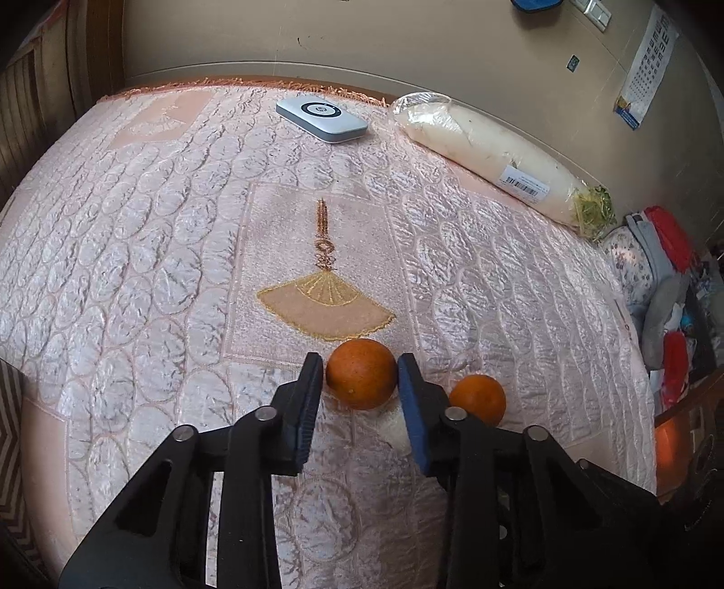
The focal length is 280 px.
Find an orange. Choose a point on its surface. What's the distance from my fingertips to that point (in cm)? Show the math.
Where the fingertips would meet: pixel (357, 368), depth: about 13.1 cm
Orange: pixel (361, 379), depth: about 11.1 cm
Forward = object depth - fingertip depth = 11.1 - 13.1 = -2.0 cm
Right of the fingertips: about 0.2 cm
Down from the fingertips: about -0.1 cm
Distance = sqrt(forward^2 + right^2 + down^2) = sqrt((-2.0)^2 + 0.2^2 + (-0.1)^2) = 2.0 cm
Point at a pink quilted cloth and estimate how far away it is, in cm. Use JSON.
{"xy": [135, 253], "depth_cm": 13.3}
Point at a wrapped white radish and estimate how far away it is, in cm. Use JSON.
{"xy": [497, 163], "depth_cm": 24.4}
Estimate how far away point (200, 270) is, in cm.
14.2
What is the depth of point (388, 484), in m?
0.112
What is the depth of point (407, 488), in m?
0.112
